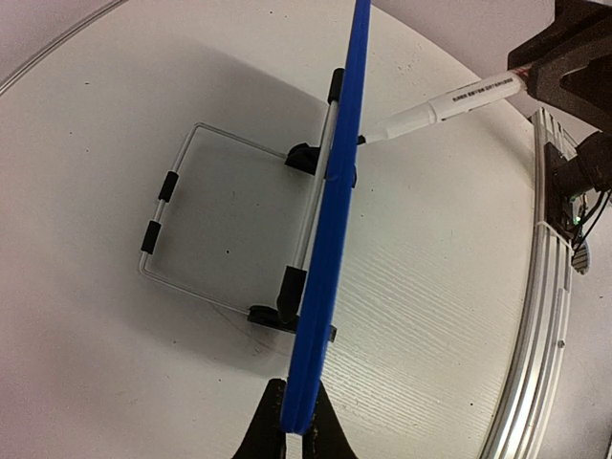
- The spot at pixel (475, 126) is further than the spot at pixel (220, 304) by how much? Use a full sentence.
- Along the optical axis, the spot at pixel (475, 126) is offset behind the spot at pixel (220, 304) by 0.190 metres.
